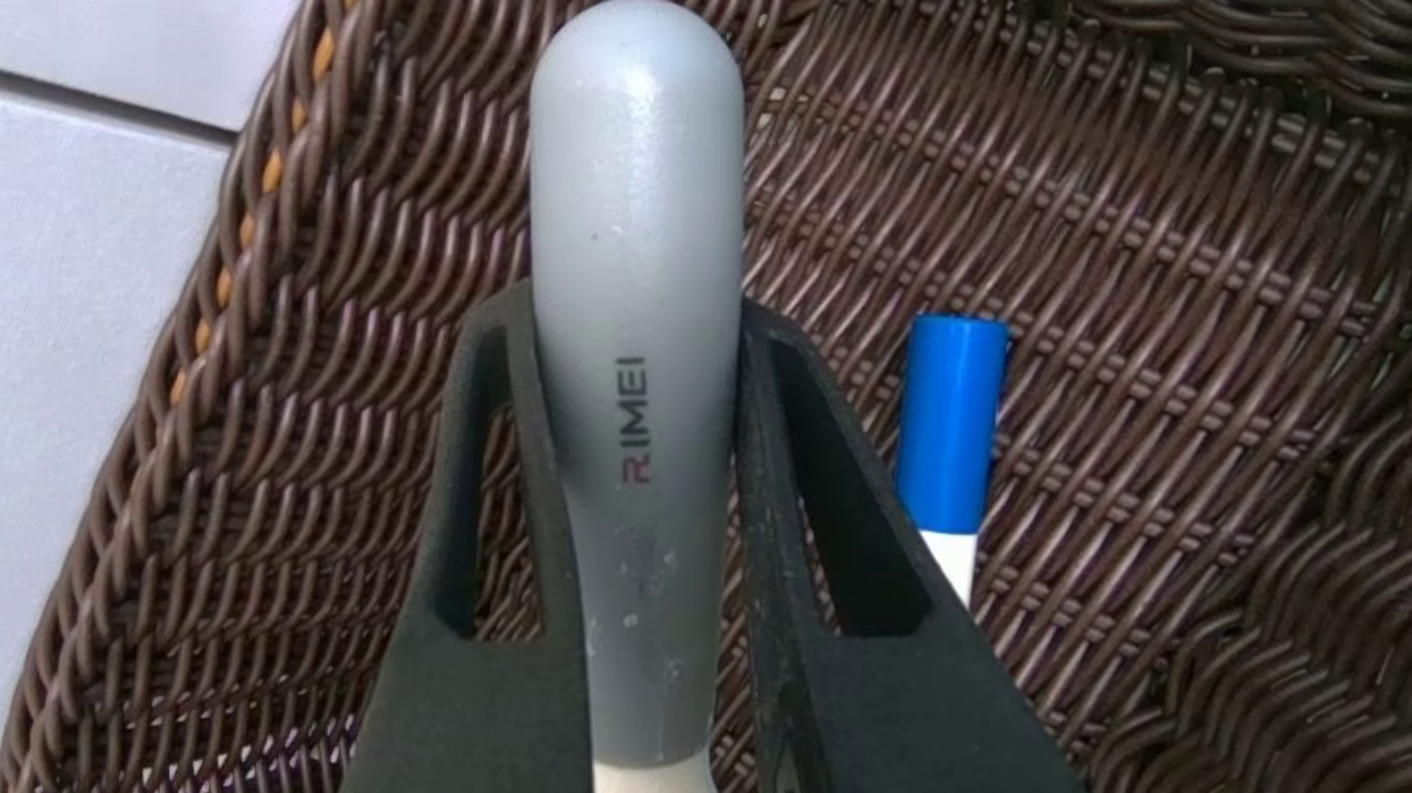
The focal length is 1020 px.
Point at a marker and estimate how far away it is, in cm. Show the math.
Pixel: (960, 342)
Opposite edges: (900, 451), (988, 464)
Apparent span = sqrt((988 - 900)^2 + (464 - 451)^2) = 89 px
True span: about 1.5 cm
Depth = focal length * true span / apparent span = 1020 * 1.5 / 89 = 17.2 cm
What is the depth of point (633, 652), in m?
0.155
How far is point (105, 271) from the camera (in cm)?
16.8
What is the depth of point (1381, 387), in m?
0.162
